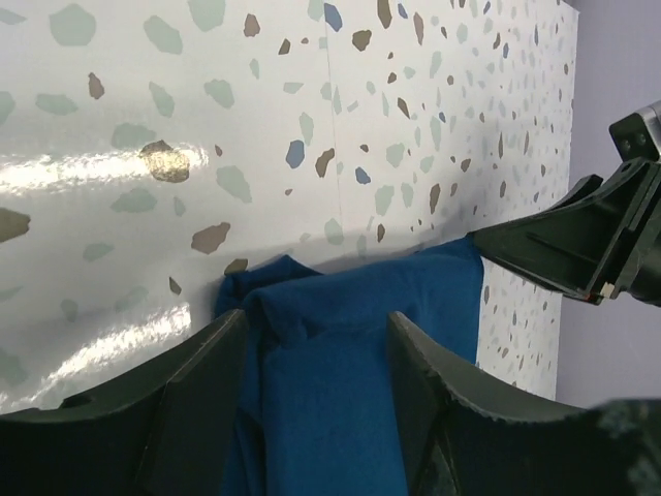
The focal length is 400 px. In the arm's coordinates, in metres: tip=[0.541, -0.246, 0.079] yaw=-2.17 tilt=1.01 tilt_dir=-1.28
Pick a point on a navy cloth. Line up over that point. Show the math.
Navy cloth: at (315, 428)
Going straight down, the gripper lands at: (263, 302)
Gap right in the picture ≈ 0.036 m
Gap up in the picture ≈ -0.074 m
Picture right, in the arm's axes = (cos(yaw), sin(yaw)) = (cos(-2.17), sin(-2.17)) = (-0.564, -0.826)
Picture up, in the arm's axes = (-sin(yaw), cos(yaw)) = (0.826, -0.564)
Move = gap right × picture right + gap up × picture up = 0.036 × (-0.564, -0.826) + (-0.074) × (0.826, -0.564) = (-0.081, 0.012) m
Goal = tip + move = (0.541, -0.246) + (-0.081, 0.012) = (0.460, -0.234) m
Length of the move = √((-0.081)² + 0.012²) = 0.082 m
Lined up before the move (within 0.02 m)? 0.082 ≥ 0.02, so no
